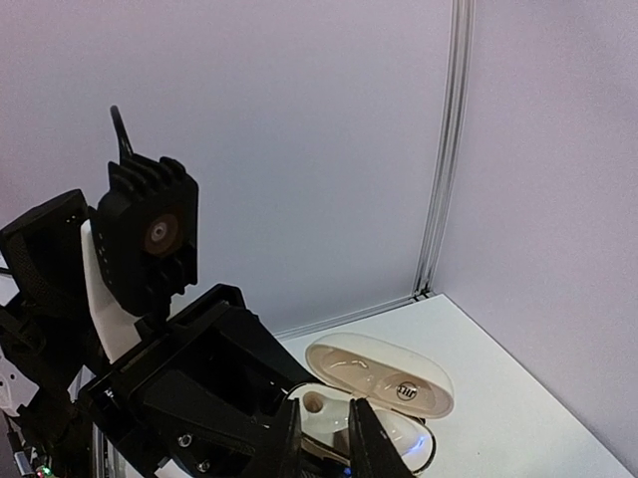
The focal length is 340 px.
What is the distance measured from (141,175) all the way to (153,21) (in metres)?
0.41

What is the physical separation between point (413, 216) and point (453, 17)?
42.6 cm

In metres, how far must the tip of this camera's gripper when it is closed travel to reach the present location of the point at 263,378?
0.06

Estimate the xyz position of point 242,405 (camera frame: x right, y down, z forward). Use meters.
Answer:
(-0.040, 0.086, 0.157)

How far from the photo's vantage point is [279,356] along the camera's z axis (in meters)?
0.13

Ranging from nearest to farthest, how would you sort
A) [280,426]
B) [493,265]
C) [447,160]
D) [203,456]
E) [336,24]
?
[280,426], [203,456], [336,24], [493,265], [447,160]

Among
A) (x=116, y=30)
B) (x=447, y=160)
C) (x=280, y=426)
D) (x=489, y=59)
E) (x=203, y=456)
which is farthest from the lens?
(x=447, y=160)

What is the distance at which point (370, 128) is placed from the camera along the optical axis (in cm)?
57.3

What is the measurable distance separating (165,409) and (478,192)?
2.126ft

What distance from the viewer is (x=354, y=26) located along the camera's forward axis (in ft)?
1.55

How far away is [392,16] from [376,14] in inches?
1.28

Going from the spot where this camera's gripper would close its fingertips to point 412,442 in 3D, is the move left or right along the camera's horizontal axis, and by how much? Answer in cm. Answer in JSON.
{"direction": "right", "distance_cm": 2.8}

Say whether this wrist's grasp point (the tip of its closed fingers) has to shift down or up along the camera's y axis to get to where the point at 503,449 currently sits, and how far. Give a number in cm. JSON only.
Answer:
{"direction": "down", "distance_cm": 27.1}

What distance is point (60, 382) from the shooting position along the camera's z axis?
0.17m

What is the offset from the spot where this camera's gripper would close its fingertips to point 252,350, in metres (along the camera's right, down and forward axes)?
(-0.029, -0.006, 0.041)

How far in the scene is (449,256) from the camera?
2.372 ft

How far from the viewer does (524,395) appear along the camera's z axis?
19.08 inches

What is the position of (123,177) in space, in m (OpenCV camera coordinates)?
(-0.060, -0.018, 0.091)

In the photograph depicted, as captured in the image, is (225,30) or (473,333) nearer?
(225,30)

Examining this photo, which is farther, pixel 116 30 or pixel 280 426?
pixel 116 30

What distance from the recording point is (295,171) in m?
0.55

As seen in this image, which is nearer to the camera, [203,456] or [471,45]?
[203,456]

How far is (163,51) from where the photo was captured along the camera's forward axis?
0.38 metres

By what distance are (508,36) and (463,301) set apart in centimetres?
54.8

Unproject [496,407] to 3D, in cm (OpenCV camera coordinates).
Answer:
(29.7, 28.6, 47.1)

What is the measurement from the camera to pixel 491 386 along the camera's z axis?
1.675 feet

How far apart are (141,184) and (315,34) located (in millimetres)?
472
